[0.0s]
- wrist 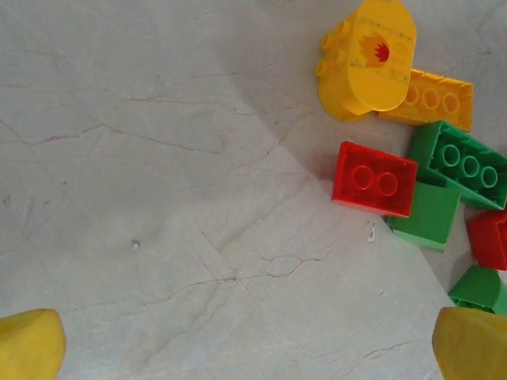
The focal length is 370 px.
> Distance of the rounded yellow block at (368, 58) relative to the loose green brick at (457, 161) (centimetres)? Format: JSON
{"value_cm": 8.4}
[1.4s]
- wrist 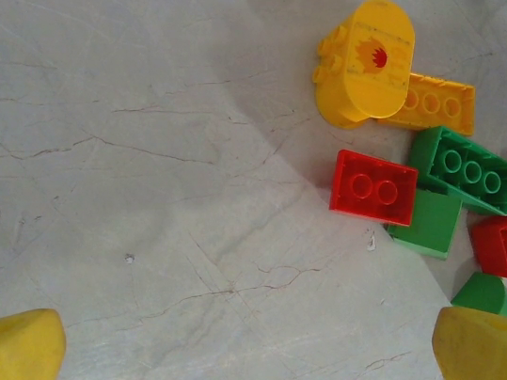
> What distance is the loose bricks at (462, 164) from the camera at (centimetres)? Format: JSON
{"value_cm": 21.8}
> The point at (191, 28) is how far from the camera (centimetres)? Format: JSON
{"value_cm": 19.2}
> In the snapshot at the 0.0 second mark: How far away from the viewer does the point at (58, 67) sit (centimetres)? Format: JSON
{"value_cm": 17.3}
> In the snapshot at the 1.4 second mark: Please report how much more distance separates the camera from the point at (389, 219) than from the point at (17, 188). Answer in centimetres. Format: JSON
{"value_cm": 3.2}
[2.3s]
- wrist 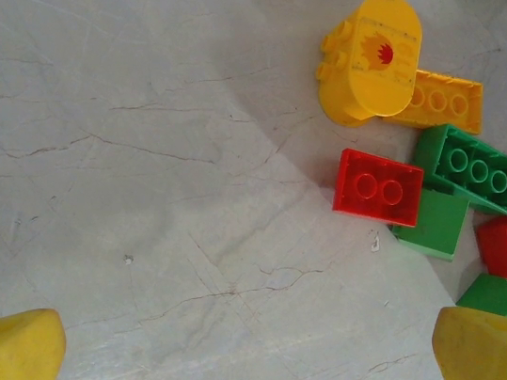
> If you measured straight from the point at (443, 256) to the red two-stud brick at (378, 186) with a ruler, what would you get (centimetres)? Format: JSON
{"value_cm": 5.6}
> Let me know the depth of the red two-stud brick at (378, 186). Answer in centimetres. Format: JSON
{"value_cm": 19.3}
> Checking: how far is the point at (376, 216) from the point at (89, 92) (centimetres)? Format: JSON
{"value_cm": 15.2}
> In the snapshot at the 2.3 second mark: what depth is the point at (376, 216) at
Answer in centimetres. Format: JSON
{"value_cm": 18.7}
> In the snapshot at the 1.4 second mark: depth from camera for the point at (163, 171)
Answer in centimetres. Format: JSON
{"value_cm": 18.4}
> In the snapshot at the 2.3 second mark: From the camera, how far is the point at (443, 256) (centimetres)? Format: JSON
{"value_cm": 20.5}
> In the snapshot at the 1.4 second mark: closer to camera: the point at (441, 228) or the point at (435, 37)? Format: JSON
{"value": "point at (441, 228)"}
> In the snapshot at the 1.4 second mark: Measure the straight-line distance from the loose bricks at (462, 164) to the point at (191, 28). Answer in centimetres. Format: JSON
{"value_cm": 17.2}
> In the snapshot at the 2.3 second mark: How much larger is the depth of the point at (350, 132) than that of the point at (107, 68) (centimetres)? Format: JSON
{"value_cm": 3.9}
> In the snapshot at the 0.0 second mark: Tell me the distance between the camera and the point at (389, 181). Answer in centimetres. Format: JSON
{"value_cm": 20.5}
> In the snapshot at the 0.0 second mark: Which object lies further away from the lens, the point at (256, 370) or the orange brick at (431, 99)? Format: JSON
{"value": "orange brick at (431, 99)"}
